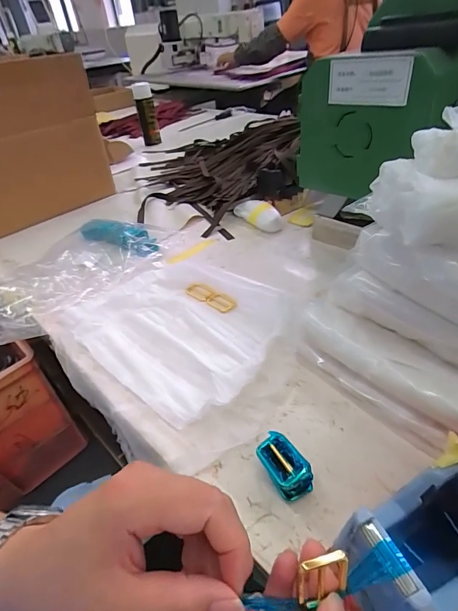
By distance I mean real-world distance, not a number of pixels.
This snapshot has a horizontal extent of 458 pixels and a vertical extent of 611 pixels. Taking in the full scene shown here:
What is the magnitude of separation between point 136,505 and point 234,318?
350 mm

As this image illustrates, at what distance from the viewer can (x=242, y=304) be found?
0.54 metres

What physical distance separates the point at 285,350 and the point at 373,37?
1.154 feet

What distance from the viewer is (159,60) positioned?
2.15 m

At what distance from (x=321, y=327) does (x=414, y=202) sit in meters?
0.18

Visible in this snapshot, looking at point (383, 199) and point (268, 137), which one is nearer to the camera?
point (383, 199)

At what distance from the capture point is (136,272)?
61.9 cm

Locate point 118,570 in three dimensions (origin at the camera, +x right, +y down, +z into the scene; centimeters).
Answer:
(-5.9, 14.2, 19.2)

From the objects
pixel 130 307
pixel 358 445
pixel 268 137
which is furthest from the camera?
pixel 268 137

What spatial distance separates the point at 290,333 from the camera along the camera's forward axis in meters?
0.45

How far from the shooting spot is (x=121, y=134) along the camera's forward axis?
1499 millimetres

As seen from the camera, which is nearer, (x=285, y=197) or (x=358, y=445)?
(x=358, y=445)

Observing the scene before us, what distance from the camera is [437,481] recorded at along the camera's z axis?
25.6 centimetres

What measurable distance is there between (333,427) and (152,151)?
3.987 feet

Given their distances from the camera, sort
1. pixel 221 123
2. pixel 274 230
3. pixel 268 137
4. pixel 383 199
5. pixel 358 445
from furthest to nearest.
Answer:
1. pixel 221 123
2. pixel 268 137
3. pixel 274 230
4. pixel 358 445
5. pixel 383 199

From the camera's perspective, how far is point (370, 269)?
37.0 cm

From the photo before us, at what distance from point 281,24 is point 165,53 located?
892 mm

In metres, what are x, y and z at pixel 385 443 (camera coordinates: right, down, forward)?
(0.160, 0.141, 0.366)

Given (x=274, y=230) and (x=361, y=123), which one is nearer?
(x=361, y=123)

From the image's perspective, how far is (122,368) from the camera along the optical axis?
467 mm

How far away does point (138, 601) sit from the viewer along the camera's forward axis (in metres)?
0.19

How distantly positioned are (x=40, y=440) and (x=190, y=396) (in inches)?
35.41

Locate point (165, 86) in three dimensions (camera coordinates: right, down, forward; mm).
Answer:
(-395, -1366, 2235)
